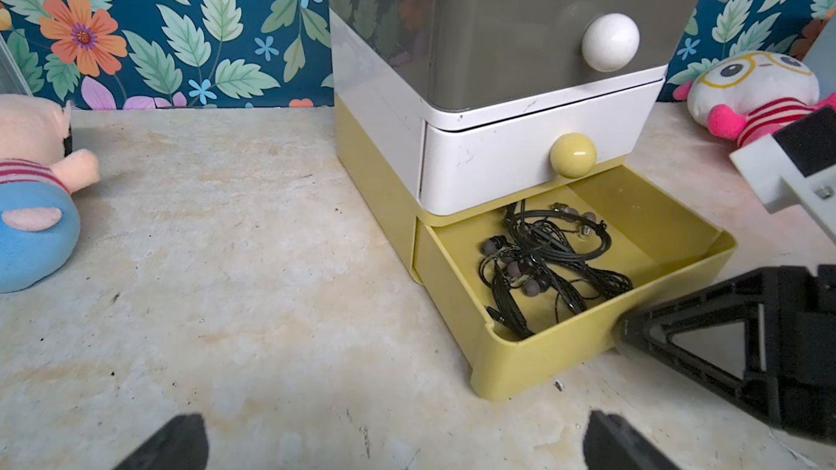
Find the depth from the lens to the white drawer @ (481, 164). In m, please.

0.256 m

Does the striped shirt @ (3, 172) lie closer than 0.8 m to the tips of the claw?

yes

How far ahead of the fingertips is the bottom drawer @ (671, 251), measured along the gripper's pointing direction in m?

0.205 m

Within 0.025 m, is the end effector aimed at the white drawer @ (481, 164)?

no

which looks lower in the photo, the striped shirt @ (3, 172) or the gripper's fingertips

the gripper's fingertips

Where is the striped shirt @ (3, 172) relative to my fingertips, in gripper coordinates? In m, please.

0.278 m left, 0.022 m down, 0.200 m forward

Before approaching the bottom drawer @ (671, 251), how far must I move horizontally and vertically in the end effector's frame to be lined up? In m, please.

0.209 m right, 0.086 m down

